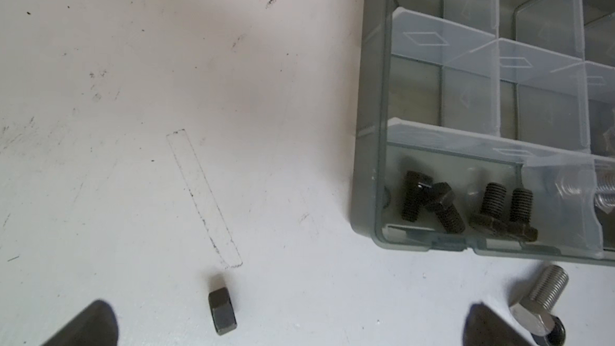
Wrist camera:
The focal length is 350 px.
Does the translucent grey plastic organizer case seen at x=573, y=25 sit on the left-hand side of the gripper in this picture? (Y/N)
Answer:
N.
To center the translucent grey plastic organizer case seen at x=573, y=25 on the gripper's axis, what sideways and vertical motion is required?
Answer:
Right 20.8cm; up 3.2cm.
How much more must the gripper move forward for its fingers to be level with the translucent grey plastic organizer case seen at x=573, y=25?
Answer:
~19.9cm.
